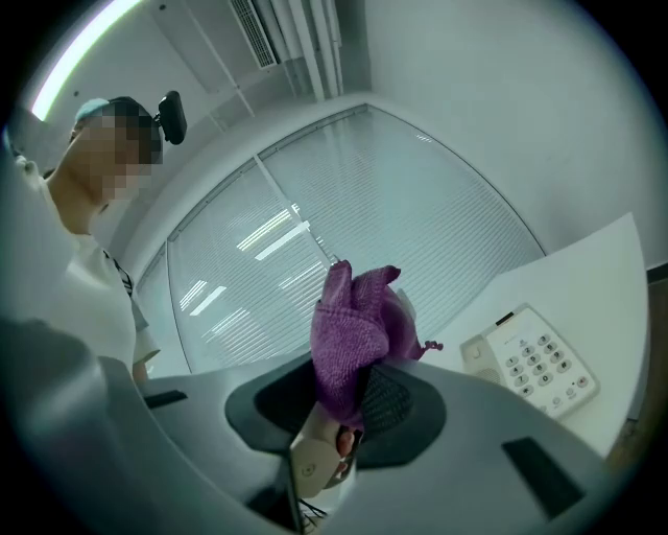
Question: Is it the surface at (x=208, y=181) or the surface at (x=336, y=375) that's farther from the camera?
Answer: the surface at (x=208, y=181)

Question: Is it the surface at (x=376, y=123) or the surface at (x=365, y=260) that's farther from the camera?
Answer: the surface at (x=376, y=123)

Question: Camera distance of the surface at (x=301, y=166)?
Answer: 0.939 m

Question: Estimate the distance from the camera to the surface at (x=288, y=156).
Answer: 0.999 m

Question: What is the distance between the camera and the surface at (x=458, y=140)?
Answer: 0.713 m

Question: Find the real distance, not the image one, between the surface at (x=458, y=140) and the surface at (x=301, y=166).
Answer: 1.075 m

